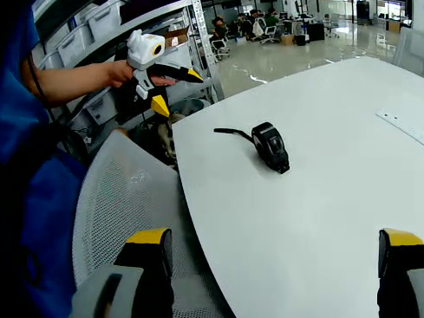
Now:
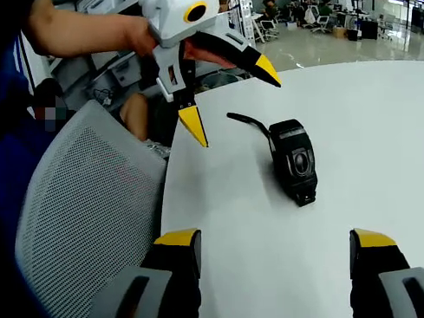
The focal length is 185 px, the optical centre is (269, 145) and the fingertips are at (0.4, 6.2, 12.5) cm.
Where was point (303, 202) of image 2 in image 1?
[283, 170]
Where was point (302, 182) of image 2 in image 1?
[279, 157]
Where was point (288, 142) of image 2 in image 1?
[266, 135]
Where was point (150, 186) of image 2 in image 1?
[171, 189]
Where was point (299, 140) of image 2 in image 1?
[272, 132]
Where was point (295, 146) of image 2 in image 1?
[270, 135]
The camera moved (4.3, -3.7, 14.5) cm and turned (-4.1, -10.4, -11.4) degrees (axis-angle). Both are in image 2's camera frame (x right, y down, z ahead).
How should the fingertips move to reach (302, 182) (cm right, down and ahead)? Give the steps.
Same point in image 1: (279, 157)
Lens distortion: small
Without the rotation = (279, 157) rotated by (4.1, 10.4, 11.4) degrees = (312, 149)
Parallax in y = 149 - 182 = -33 px
Pixels from centre = 149 - 145 = 4 px
Depth = (focal length · move down - pixels from centre · move ahead) / parallax = (185 · (-3.7) - 4 · 14.5) / (-33) = (-684.5 - 58) / (-33) = -742.5 / (-33) = 22.5 cm
Right of the camera = (x - centre x) · depth / focal length = (302 - 269) · 22.5 / 185 = 4.0 cm
Down from the camera = (y - centre y) · depth / focal length = (182 - 145) · 22.5 / 185 = 4.5 cm
From the fingertips = (right, down, depth) - fingertips = (4.0, 4.5, 22.5) - (0.4, 6.2, 12.5) = (3.6, -1.7, 10.0) cm
Between the fingers? no
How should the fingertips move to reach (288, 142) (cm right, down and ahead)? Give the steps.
Same point in image 1: (266, 135)
Lens distortion: small
Without the rotation = (266, 135) rotated by (4.1, 10.4, 11.4) degrees = (303, 124)
Parallax in y = 124 - 142 = -18 px
Pixels from centre = 124 - 145 = -21 px
Depth = (focal length · move down - pixels from centre · move ahead) / parallax = (185 · (-3.7) - (-21) · 14.5) / (-18) = (-684.5 - (-304.5)) / (-18) = -380 / (-18) = 21.1 cm
Right of the camera = (x - centre x) · depth / focal length = (288 - 269) · 21.1 / 185 = 2.2 cm
Down from the camera = (y - centre y) · depth / focal length = (142 - 145) · 21.1 / 185 = -0.3 cm
From the fingertips = (right, down, depth) - fingertips = (2.2, -0.3, 21.1) - (0.4, 6.2, 12.5) = (1.8, -6.5, 8.6) cm
Between the fingers? no
